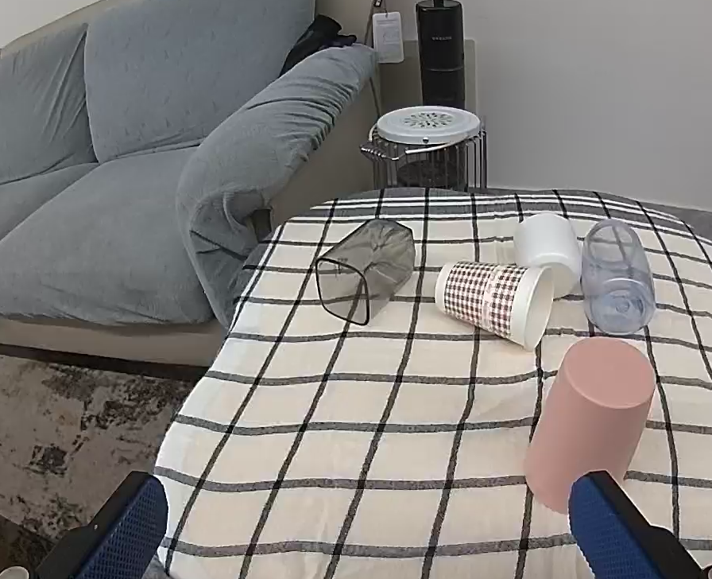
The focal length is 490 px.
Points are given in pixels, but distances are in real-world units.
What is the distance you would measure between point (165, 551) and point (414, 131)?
2.267ft

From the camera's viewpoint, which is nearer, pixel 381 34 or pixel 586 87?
pixel 381 34

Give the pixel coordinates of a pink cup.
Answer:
(592, 421)

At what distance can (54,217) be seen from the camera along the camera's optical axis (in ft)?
3.235

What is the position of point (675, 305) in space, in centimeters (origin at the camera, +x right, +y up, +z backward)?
(33.3, -1.0, -43.4)

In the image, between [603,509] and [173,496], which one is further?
[173,496]

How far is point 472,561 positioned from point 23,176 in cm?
178.1

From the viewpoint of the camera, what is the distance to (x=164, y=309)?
0.782 meters

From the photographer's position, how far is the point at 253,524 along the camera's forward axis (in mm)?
308

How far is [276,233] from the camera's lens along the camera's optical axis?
623 mm

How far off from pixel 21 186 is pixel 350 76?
1145mm

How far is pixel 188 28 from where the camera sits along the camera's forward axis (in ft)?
3.646

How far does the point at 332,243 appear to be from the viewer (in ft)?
1.921

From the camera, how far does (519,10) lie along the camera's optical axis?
1.167 m

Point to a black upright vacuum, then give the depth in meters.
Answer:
[438, 36], 1.034 meters

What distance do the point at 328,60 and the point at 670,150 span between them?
110.6 centimetres

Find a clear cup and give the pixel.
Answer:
[616, 274]

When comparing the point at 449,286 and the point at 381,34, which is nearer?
the point at 449,286

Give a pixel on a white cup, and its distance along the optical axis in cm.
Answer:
[548, 246], 43.7 cm

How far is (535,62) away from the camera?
1.252m

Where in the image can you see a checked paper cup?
(493, 294)

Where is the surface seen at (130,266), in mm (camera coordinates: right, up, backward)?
(-390, 47, -786)

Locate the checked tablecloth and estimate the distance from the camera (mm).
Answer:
(373, 433), 362 mm
